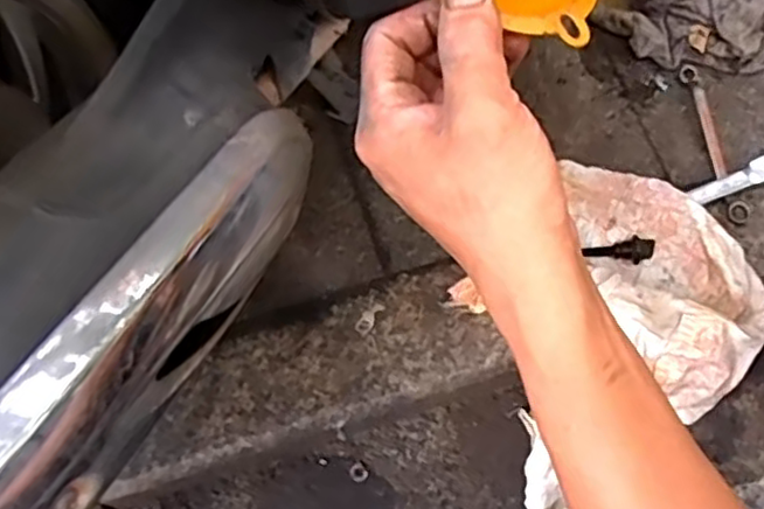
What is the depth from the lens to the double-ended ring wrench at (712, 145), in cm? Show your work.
Edge pixels: (683, 65), (742, 226)
True span across the view ≈ 17.5 cm
Span in the image = √((742 - 683)² + (226 - 65)²) = 171 px
Focal length ≈ 760 px
Depth = focal length · true span / span in the image = 760 · 17.5 / 171 = 77.8 cm
